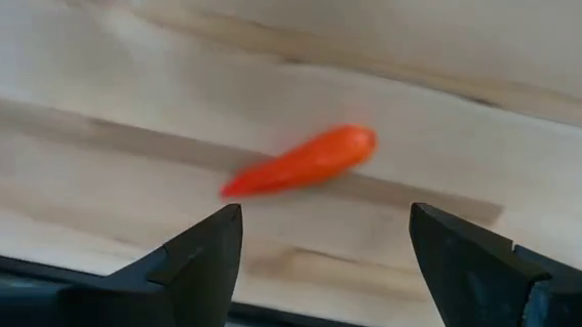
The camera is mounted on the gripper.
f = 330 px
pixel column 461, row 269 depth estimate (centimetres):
8
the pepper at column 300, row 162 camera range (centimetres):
11
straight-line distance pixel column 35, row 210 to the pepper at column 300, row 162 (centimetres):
12
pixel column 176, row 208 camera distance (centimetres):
14
